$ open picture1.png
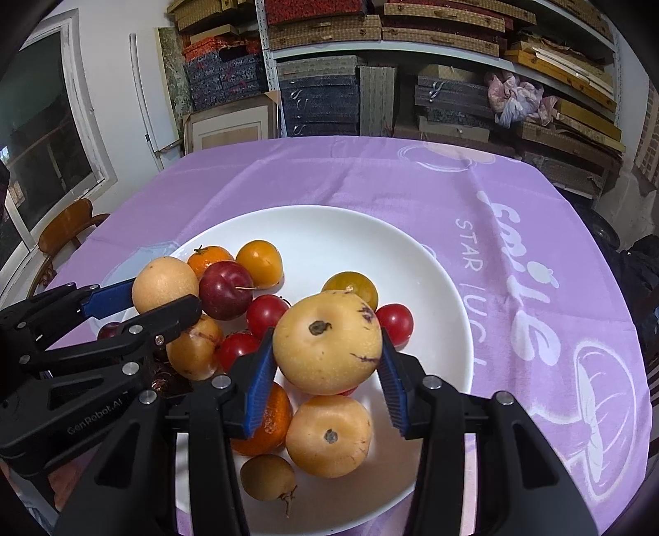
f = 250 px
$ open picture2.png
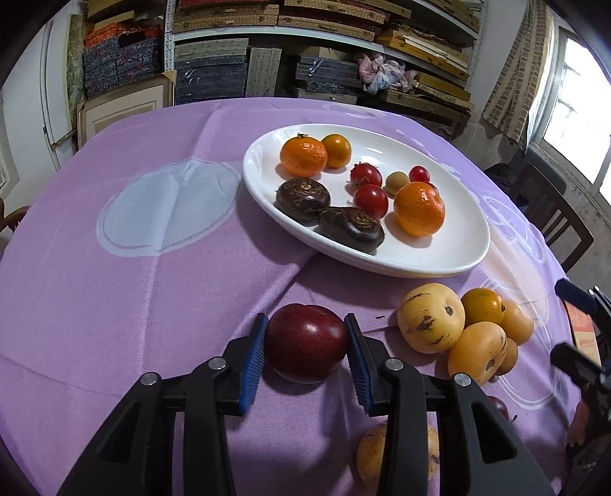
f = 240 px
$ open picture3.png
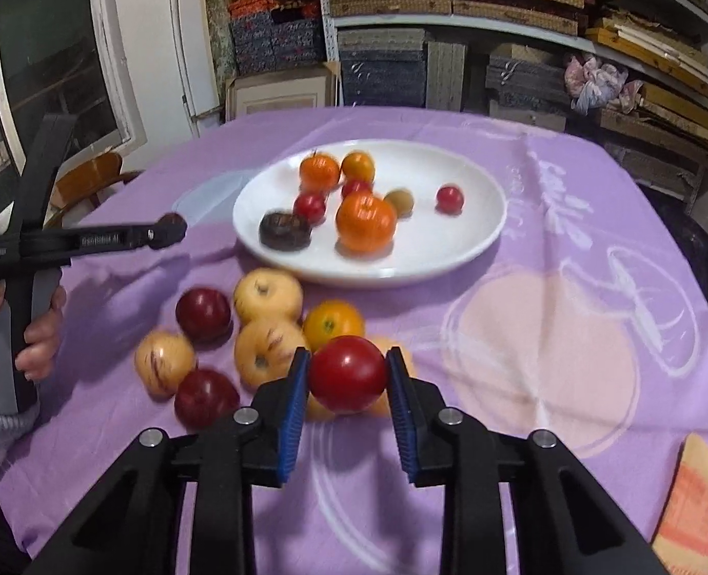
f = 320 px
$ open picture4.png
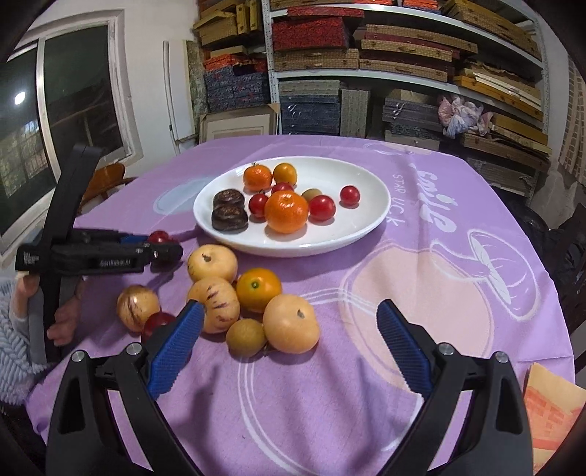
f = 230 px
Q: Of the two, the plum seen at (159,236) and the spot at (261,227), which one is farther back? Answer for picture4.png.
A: the spot at (261,227)
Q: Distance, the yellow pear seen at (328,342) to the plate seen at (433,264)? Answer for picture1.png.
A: approximately 11.5 cm
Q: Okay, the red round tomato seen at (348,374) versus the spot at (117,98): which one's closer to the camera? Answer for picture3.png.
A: the red round tomato seen at (348,374)
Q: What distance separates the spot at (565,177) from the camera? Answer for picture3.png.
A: approximately 37.1 cm
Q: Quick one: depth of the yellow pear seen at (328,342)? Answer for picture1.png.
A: approximately 9.0 cm
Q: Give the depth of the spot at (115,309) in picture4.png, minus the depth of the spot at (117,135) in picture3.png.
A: -84.0 cm
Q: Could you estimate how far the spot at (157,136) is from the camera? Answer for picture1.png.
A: approximately 106.4 cm
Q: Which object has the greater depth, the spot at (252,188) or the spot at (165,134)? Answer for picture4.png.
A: the spot at (165,134)
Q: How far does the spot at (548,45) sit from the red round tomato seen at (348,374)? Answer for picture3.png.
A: approximately 153.0 cm
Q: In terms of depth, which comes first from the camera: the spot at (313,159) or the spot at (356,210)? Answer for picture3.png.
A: the spot at (356,210)
